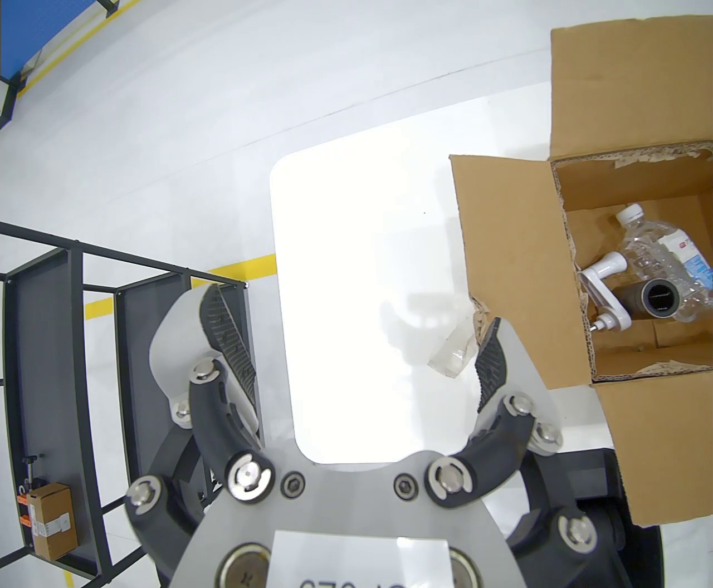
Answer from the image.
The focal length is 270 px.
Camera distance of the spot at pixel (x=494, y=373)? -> Roughly 0.3 feet.
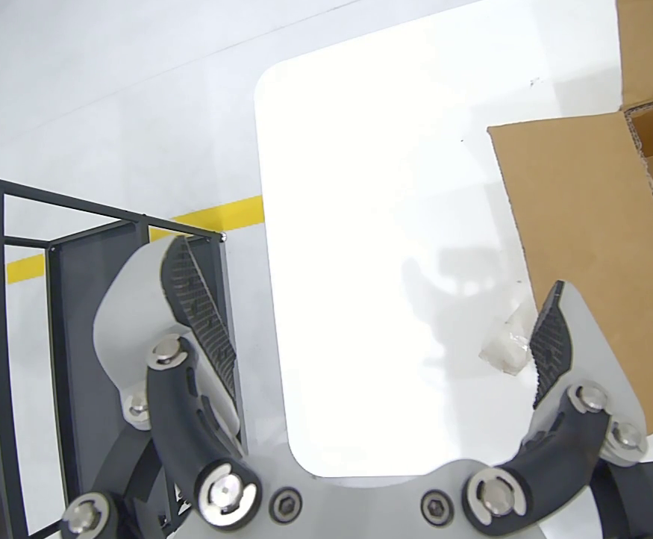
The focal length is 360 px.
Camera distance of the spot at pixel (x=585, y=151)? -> Roughly 0.8 feet.
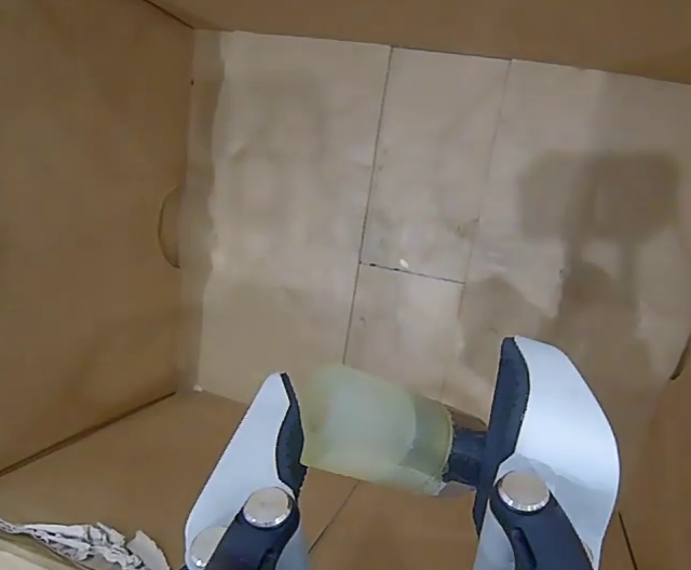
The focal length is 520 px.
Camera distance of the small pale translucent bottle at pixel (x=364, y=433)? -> Roughly 0.4 feet.
